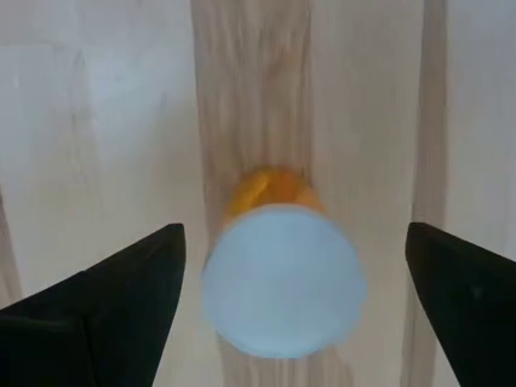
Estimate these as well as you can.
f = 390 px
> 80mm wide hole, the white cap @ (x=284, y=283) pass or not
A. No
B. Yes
B. Yes
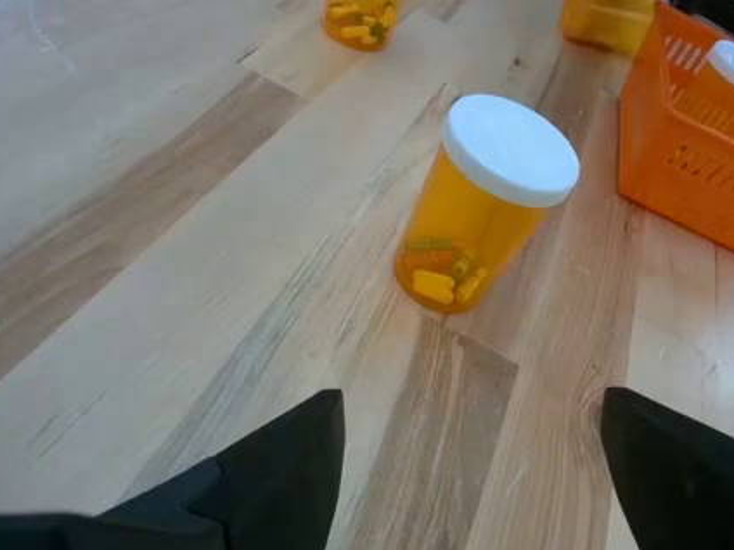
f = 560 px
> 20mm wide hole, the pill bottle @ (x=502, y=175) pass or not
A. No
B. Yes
A. No
